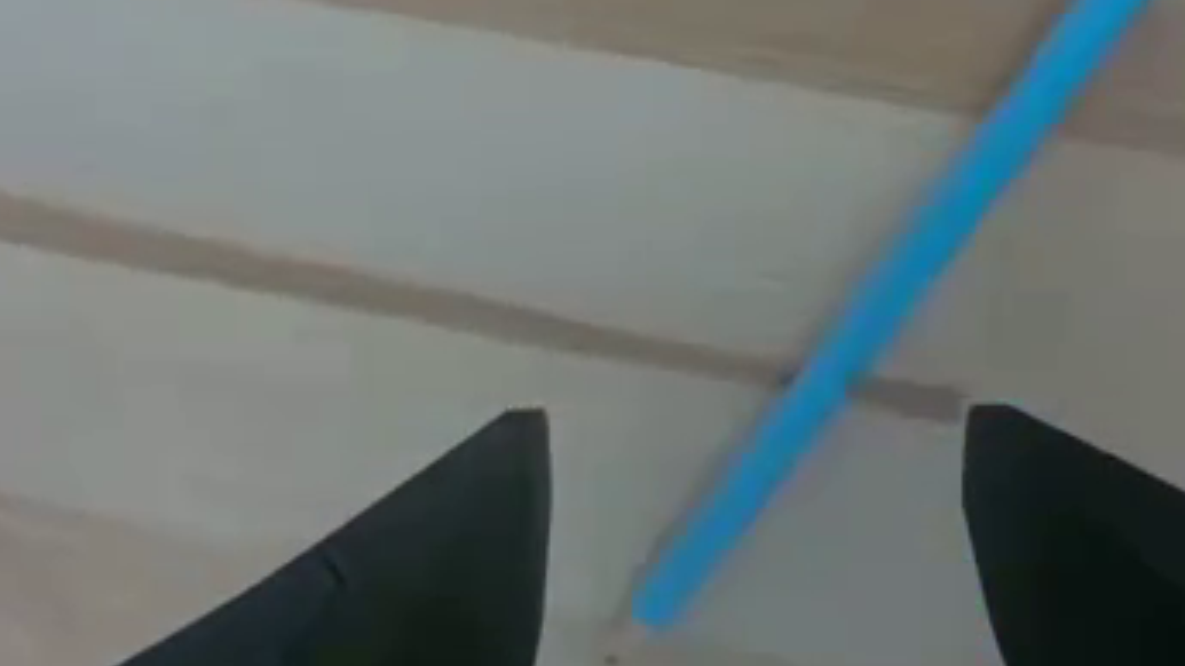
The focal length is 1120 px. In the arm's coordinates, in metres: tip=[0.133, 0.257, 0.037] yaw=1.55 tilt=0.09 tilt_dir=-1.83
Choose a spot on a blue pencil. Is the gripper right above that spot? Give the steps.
Blue pencil: at (1083, 36)
Spot straight below the gripper: (755, 267)
Error right in the image ≈ 0.040 m
Error up in the image ≈ 0.034 m
Image right, in the arm's axes = (cos(yaw), sin(yaw)) = (cos(1.55), sin(1.55)) = (0.021, 1.000)
Image up, in the arm's axes = (-sin(yaw), cos(yaw)) = (-1.000, 0.021)
Move = error right · image right + error up · image up = 0.040 · (0.021, 1.000) + 0.034 · (-1.000, 0.021) = (-0.033, 0.041) m
Target = tip + move = (0.133, 0.257) + (-0.033, 0.041) = (0.100, 0.298) m
Distance to move = √((-0.033)² + 0.041²) = 0.053 m
Lined up (within 0.02 m)? 0.053 ≥ 0.02, so no
